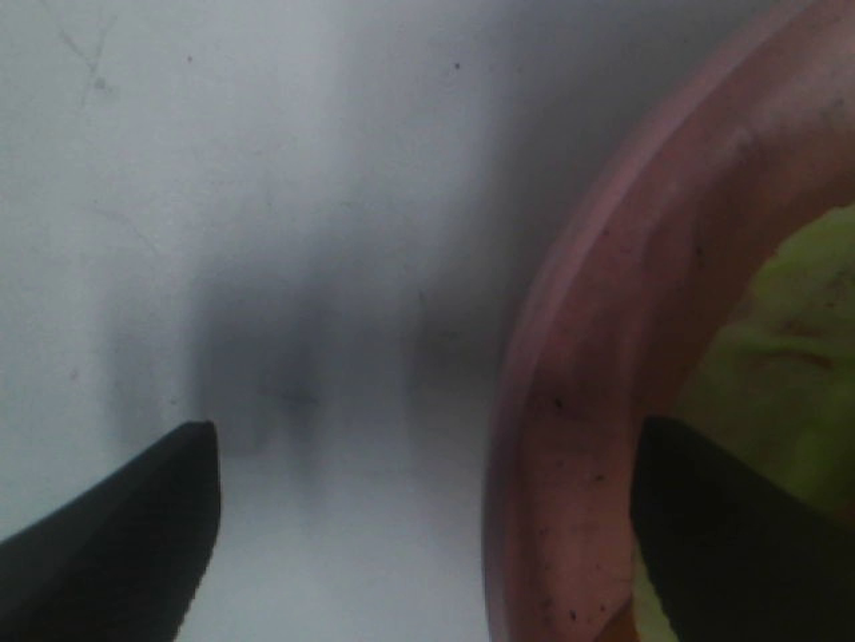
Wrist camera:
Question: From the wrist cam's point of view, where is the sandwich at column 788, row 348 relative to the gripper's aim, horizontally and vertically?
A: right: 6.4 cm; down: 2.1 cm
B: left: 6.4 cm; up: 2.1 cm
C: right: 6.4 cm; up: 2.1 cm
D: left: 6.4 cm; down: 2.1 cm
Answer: C: right: 6.4 cm; up: 2.1 cm

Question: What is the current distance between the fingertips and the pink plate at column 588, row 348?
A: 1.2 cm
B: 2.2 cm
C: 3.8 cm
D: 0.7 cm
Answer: C: 3.8 cm

